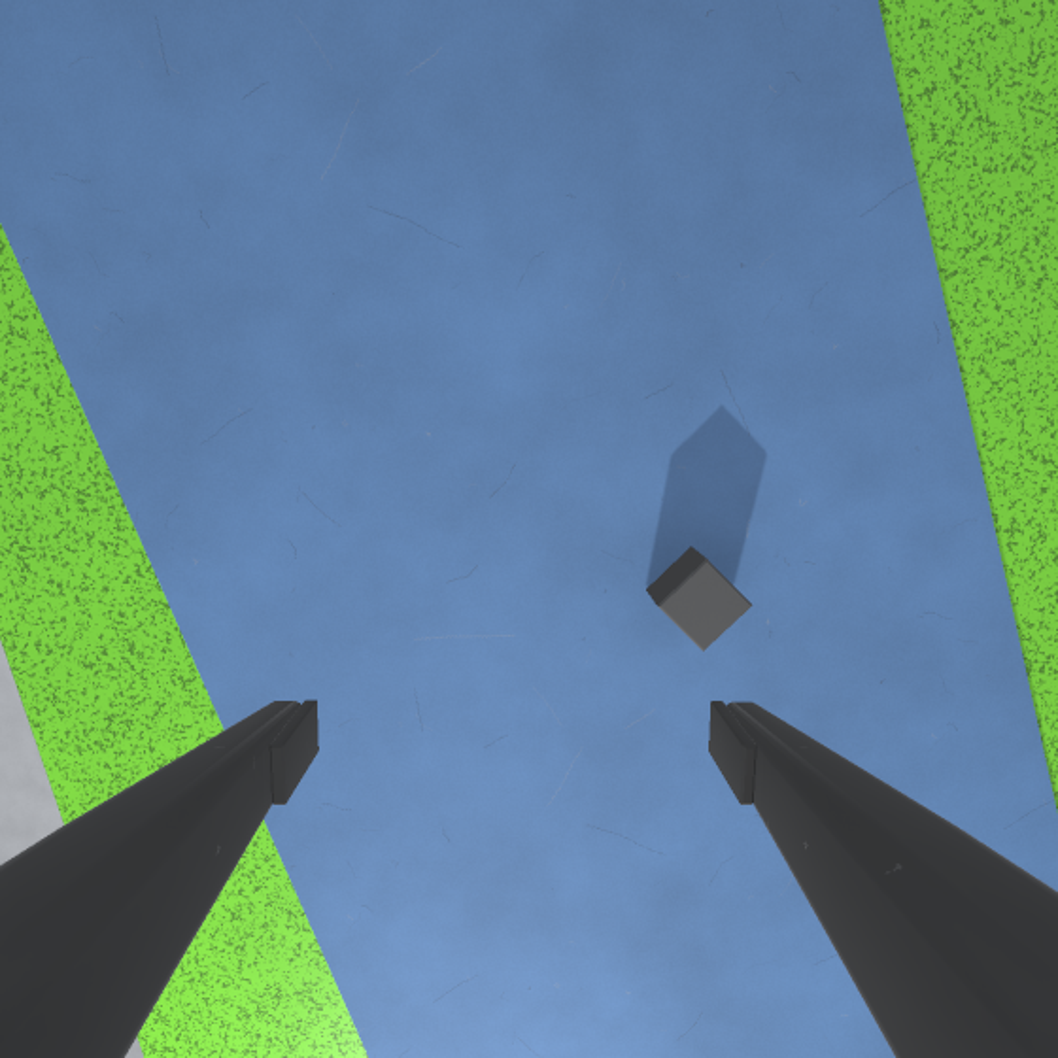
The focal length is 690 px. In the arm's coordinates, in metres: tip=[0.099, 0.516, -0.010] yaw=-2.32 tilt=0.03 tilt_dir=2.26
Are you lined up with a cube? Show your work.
Cube: pixel (698, 597)
Going straight down, the gripper lands at: (516, 613)
Error right in the image ≈ 0.051 m
Error up in the image ≈ 0.011 m
Image right, in the arm's axes = (cos(yaw), sin(yaw)) = (cos(-2.32), sin(-2.32)) = (-0.681, -0.732)
Image up, in the arm's axes = (-sin(yaw), cos(yaw)) = (0.732, -0.681)
Move = error right × image right + error up × image up = 0.051 × (-0.681, -0.732) + 0.011 × (0.732, -0.681) = (-0.027, -0.045) m
Goal = tip + move = (0.099, 0.516) + (-0.027, -0.045) = (0.072, 0.471) m
Distance to move = √((-0.027)² + (-0.045)²) = 0.052 m
Lined up (within 0.02 m)? 0.052 ≥ 0.02, so no
